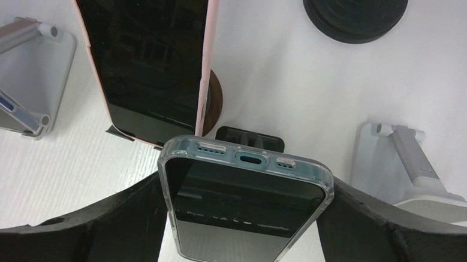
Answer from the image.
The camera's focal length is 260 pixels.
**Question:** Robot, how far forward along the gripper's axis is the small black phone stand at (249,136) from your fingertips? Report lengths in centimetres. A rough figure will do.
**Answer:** 8 centimetres

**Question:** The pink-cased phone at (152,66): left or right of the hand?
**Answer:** left

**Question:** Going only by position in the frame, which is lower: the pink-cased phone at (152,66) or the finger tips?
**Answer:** the finger tips

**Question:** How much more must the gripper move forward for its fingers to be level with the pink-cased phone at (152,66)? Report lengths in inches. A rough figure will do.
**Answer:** 2 inches

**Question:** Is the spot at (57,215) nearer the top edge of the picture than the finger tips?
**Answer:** no

